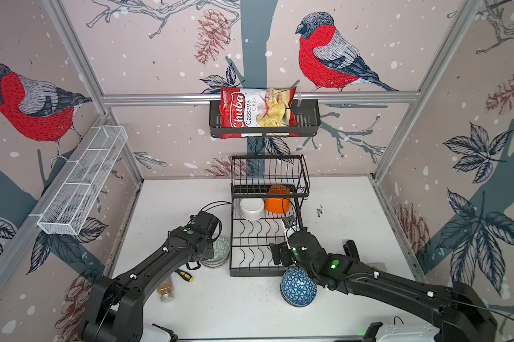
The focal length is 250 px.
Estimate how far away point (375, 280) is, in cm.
52.0
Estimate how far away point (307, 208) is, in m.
1.118
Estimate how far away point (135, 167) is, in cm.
120.8
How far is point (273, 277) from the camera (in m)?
0.906
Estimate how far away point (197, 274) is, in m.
0.905
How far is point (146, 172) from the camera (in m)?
1.257
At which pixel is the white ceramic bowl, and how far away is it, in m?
(249, 208), 1.022 m
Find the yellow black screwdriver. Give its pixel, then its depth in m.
(184, 274), 0.894 m
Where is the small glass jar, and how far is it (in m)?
(165, 289), 0.837 m
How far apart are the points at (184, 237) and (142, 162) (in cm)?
74.1
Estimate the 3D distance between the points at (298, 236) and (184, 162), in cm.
77.4
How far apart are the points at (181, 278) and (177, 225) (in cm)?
24.0
